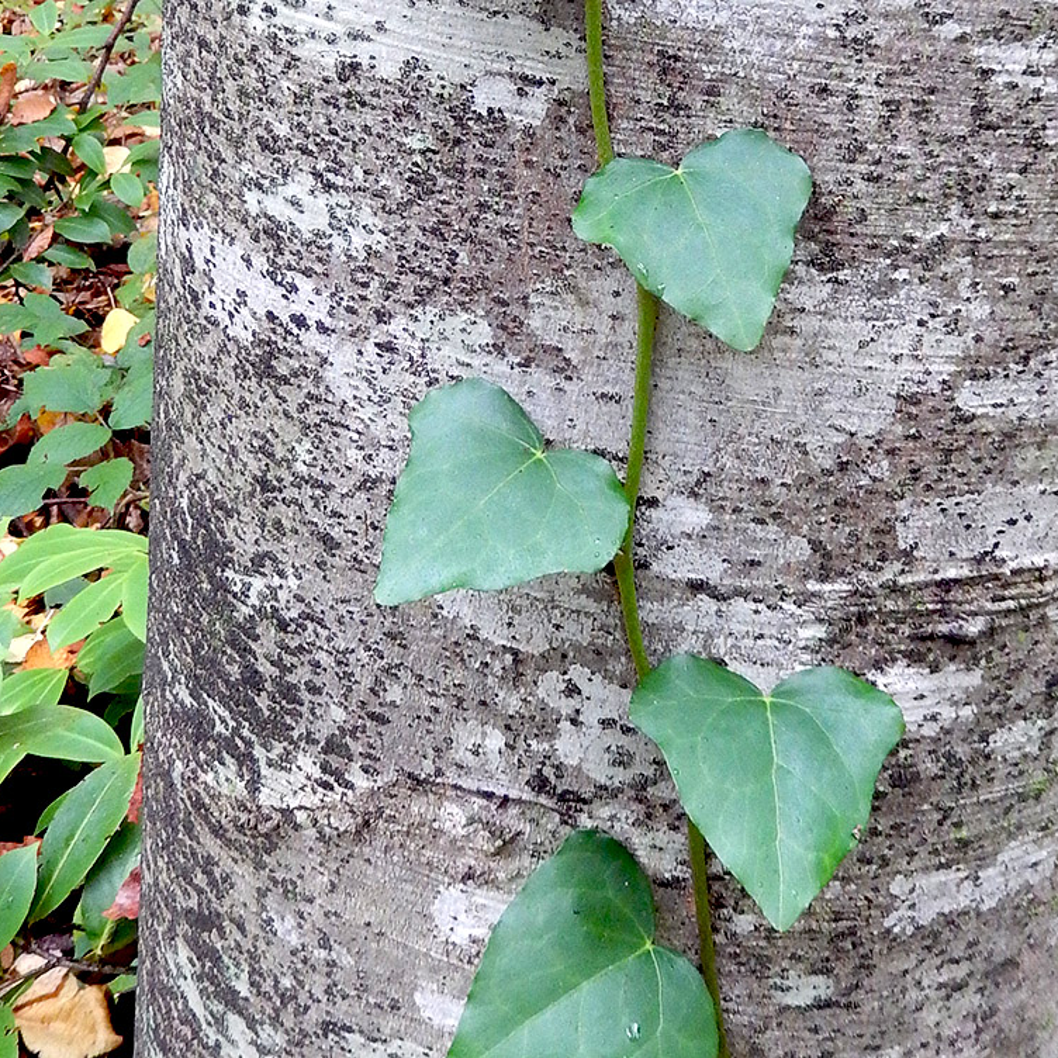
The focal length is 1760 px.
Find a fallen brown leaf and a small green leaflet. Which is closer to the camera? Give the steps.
Fallen brown leaf: at (62, 1016), depth ≈ 86.9 cm
Small green leaflet: at (583, 996), depth ≈ 50.6 cm
Comparison: 50.6 < 86.9
Closer: small green leaflet
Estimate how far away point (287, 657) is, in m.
0.535
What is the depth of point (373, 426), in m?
0.510
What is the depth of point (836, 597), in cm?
50.7
